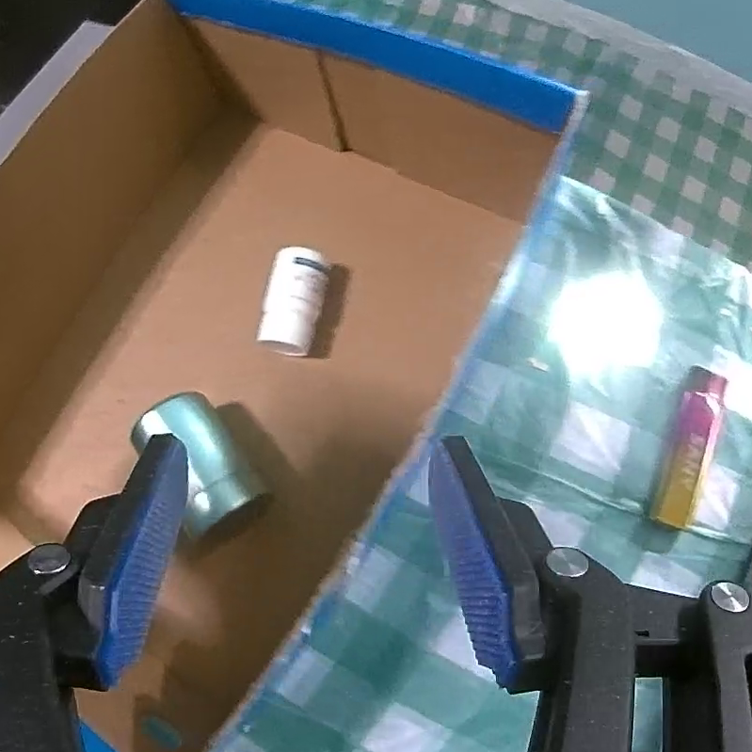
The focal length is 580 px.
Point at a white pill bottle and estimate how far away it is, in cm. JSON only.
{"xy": [297, 298], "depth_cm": 27.6}
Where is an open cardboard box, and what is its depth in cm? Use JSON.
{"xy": [481, 336], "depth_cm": 16.9}
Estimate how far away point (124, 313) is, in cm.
32.5
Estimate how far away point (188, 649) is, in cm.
24.6
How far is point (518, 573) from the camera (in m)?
0.074
